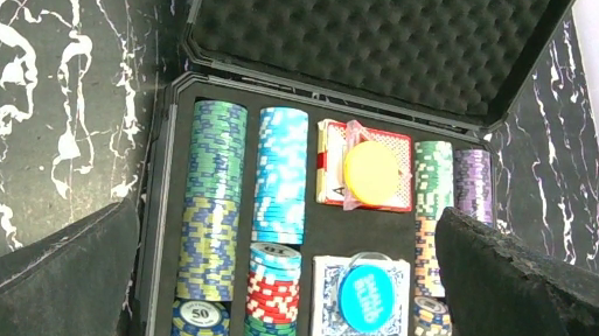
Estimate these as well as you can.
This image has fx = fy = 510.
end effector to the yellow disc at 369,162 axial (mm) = 163
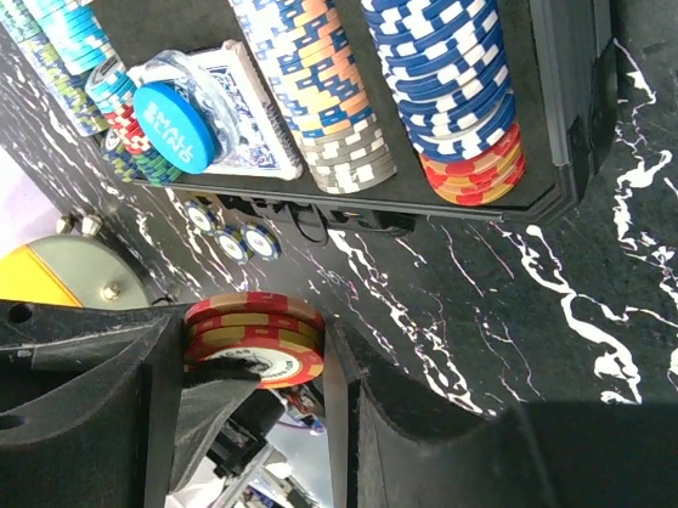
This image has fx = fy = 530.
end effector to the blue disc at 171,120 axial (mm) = 133
